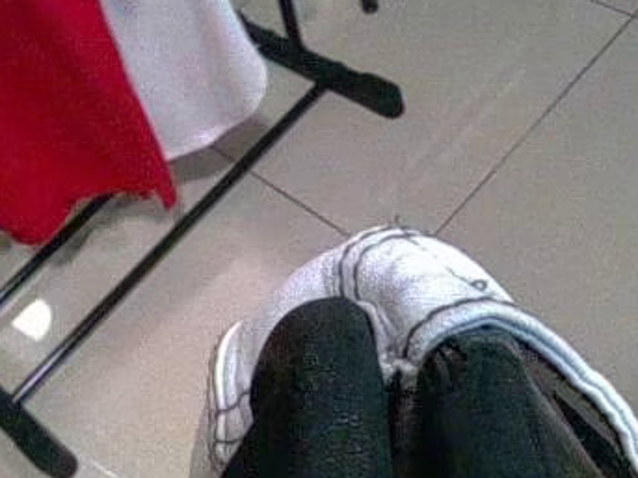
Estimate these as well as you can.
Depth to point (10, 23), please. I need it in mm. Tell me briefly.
The scene depth at point (10, 23) is 678 mm.
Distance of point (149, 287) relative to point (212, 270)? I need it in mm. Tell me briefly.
The Euclidean distance from point (212, 270) to point (149, 287) measures 89 mm.
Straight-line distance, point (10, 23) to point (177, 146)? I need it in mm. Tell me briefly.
The 3D distance between point (10, 23) and point (177, 146) comes to 288 mm.
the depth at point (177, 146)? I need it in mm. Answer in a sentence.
Relative to the camera, point (177, 146) sits at a depth of 937 mm.
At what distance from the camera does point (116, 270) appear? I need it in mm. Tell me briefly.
In camera coordinates, point (116, 270) has a depth of 1027 mm.
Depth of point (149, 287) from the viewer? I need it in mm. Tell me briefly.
In camera coordinates, point (149, 287) has a depth of 1000 mm.
